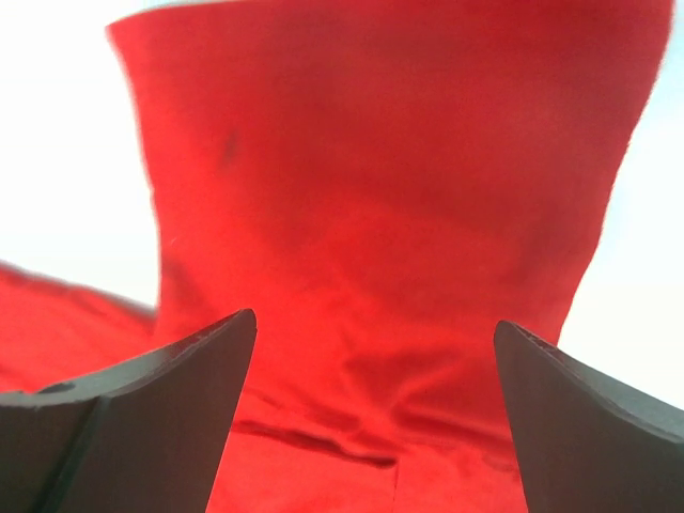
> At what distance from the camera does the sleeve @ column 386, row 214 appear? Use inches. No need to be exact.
It's roughly 6 in from the lens.
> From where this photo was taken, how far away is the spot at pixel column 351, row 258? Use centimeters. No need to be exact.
I'd say 16 cm.
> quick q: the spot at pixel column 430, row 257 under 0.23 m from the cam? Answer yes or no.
Yes.
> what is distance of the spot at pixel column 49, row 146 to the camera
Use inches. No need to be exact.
Estimated at 6 in.
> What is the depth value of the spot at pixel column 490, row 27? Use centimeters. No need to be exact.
Roughly 11 cm from the viewpoint.
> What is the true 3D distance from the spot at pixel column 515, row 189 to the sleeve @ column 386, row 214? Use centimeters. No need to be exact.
~4 cm
